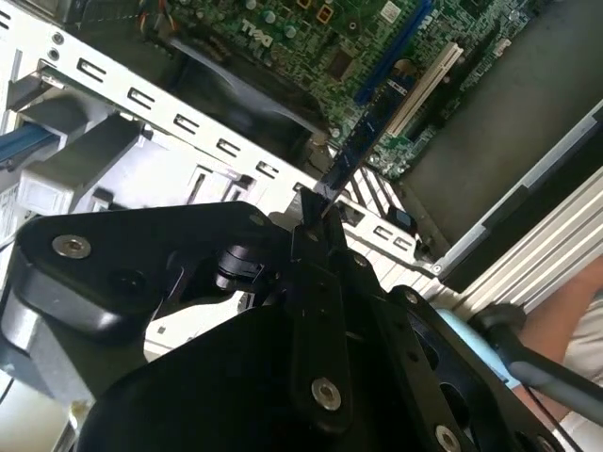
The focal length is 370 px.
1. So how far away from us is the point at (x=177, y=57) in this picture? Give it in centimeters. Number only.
18.0
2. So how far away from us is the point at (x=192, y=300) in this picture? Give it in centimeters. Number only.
9.7
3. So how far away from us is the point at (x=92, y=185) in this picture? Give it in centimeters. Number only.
25.4
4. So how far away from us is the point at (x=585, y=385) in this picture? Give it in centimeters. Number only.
43.7
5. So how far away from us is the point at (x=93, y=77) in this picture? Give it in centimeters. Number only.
16.2
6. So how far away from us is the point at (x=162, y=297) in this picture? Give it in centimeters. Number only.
7.2
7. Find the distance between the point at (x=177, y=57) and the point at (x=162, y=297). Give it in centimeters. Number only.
14.8
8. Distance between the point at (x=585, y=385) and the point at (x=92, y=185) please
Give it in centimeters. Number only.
55.8
